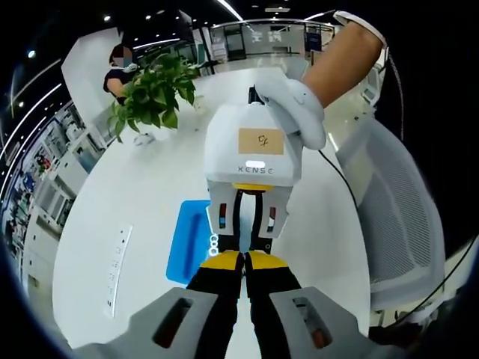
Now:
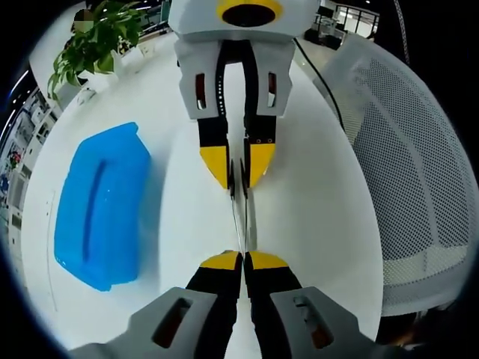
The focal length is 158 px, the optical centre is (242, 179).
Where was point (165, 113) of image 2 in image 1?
hidden
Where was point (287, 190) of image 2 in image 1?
[315, 237]
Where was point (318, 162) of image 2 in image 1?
[332, 221]
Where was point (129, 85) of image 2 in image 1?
[194, 144]
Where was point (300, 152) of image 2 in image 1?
[323, 215]
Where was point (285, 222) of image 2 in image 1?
[313, 252]
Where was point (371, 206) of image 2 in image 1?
[362, 243]
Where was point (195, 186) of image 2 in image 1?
hidden
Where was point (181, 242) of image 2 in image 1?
hidden
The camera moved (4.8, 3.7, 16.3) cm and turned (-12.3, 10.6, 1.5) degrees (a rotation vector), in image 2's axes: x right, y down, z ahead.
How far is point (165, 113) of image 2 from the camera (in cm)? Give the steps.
In image 1: hidden, so can't triangulate
Depth ≈ 21.5 cm
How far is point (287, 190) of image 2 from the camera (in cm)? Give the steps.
In image 1: (315, 237)
Lens distortion: too large to triangulate
Depth ≈ 15.5 cm
